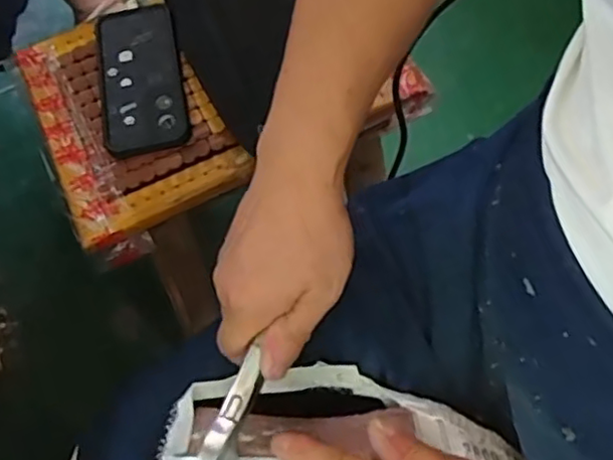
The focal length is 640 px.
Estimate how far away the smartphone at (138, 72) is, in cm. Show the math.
Opposite edges: (127, 9), (150, 152)
Actual size across the line of sight ≈ 14.2 cm
Apparent size = √((150 - 127)² + (152 - 9)²) = 145 px
Depth = focal length × actual size / apparent size = 640 × 14.2 / 145 = 62.7 cm
